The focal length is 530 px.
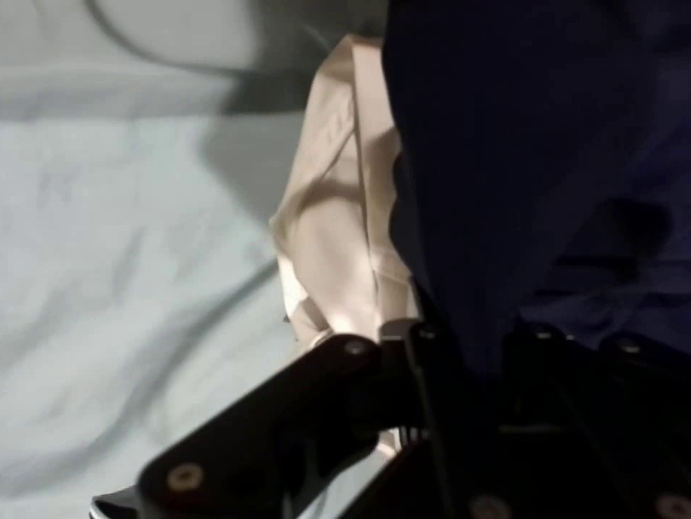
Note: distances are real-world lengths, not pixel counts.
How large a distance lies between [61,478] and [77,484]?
10 mm

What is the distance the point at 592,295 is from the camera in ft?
0.724

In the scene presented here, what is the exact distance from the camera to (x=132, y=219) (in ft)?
0.968

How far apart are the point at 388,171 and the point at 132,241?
160 millimetres

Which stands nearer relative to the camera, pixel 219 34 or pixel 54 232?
pixel 219 34

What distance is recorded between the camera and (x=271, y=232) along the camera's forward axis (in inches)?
10.71

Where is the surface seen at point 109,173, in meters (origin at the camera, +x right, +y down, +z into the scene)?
(-0.127, -0.046, 0.290)

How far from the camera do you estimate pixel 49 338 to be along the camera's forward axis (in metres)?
0.318

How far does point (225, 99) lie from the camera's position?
275 mm

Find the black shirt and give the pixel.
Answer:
(489, 158)

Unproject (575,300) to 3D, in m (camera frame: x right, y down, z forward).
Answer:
(0.097, 0.017, 0.219)

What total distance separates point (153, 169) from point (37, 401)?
16.6 cm

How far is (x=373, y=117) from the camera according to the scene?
0.711 feet

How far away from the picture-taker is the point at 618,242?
0.229 m

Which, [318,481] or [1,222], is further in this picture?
[1,222]

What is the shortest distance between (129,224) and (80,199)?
29mm

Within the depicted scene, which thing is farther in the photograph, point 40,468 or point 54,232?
point 40,468

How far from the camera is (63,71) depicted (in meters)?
0.278
